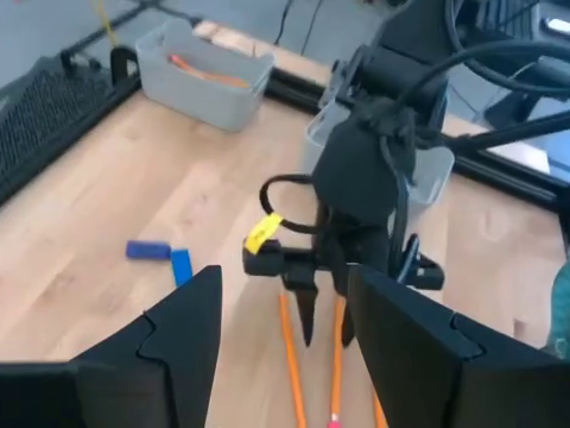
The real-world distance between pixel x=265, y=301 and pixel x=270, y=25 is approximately 104.6 in.
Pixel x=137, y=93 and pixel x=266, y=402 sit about 19.8 in from each other.
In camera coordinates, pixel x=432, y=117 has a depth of 12.0 in.
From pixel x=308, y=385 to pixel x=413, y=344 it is 13.8 in.
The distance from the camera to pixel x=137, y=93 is 24.0 in.
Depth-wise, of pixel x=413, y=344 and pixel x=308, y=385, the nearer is pixel x=413, y=344.
